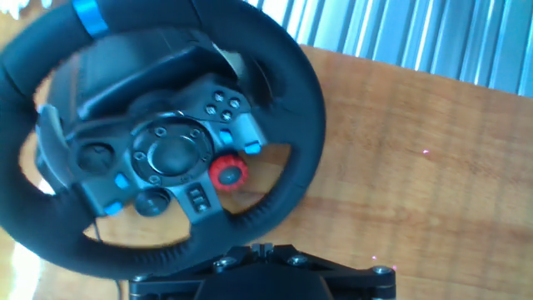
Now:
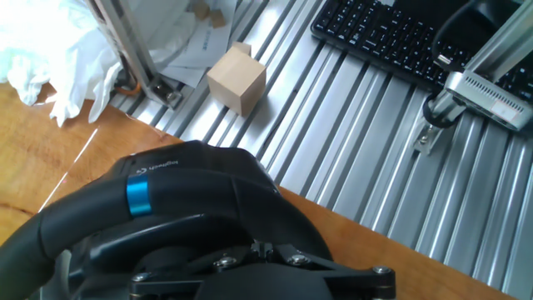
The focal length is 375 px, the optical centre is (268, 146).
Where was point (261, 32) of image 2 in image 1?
out of view
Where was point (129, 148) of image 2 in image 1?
hidden
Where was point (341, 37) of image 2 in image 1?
out of view
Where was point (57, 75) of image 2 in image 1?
out of view
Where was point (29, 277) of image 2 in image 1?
[12, 119]
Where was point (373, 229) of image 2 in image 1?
[356, 60]
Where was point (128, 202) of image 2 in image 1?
[82, 23]
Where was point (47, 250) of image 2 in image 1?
[18, 84]
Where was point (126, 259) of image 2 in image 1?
[113, 112]
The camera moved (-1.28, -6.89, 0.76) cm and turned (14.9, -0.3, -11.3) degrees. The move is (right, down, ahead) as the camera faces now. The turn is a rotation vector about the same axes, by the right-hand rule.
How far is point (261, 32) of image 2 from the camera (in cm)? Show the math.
Match in image 1: out of view, so can't triangulate
Estimated depth ≈ 62.0 cm
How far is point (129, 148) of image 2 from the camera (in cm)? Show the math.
Match in image 1: hidden, so can't triangulate
Estimated depth ≈ 53.0 cm
